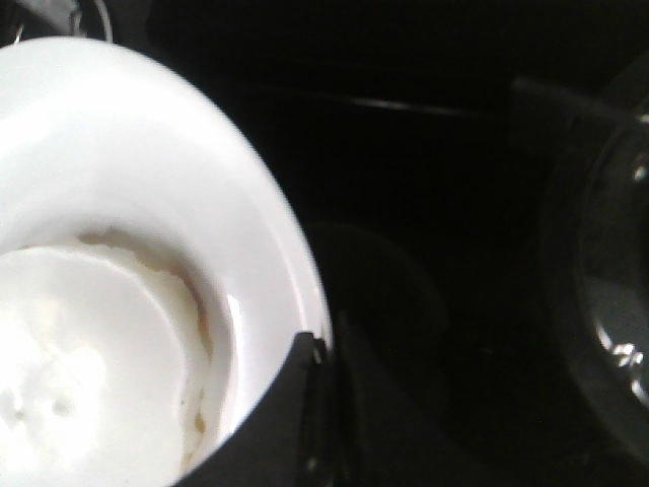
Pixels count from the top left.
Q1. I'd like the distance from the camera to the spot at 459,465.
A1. I'd estimate 0.063 m.

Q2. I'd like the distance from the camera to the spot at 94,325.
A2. I'd estimate 0.148 m.

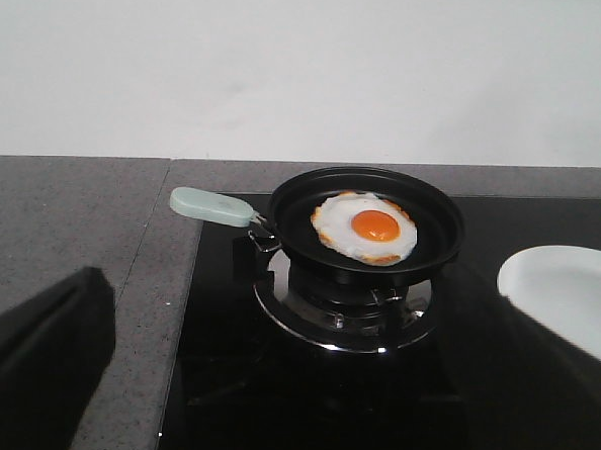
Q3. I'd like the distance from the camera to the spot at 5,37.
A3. I'd estimate 0.584 m.

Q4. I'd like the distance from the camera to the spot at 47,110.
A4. I'd estimate 0.639 m.

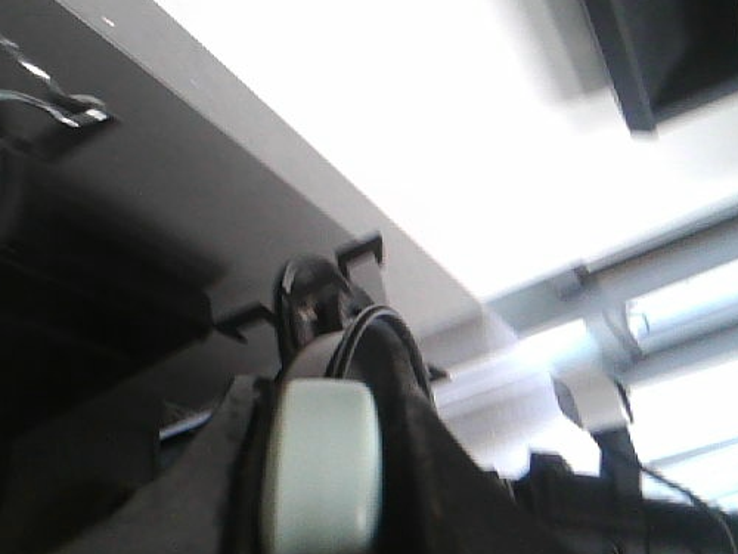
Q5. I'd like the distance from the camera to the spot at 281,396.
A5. I'd estimate 0.111 m.

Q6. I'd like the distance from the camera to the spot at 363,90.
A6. I'd estimate 0.744 m.

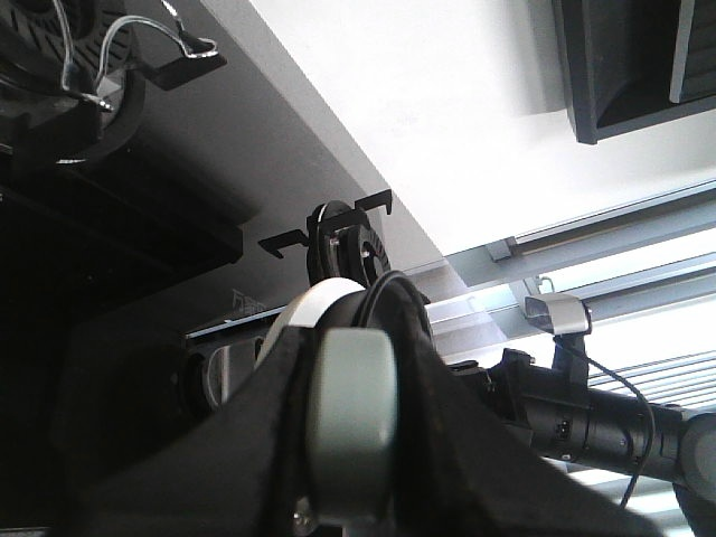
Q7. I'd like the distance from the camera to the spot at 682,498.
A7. I'd estimate 0.393 m.

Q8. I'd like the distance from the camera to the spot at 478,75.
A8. I'd estimate 0.753 m.

